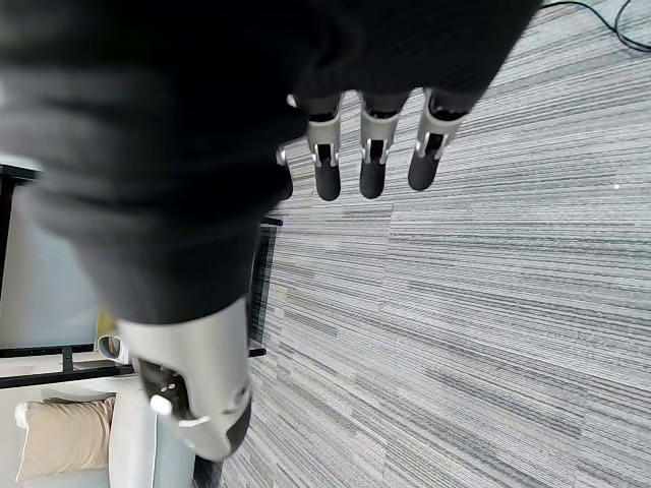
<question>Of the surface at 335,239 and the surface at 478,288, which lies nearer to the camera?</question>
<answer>surface at 478,288</answer>
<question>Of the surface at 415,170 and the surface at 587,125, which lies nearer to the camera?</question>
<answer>surface at 415,170</answer>
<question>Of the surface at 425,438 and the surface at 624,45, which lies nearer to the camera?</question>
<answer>surface at 624,45</answer>
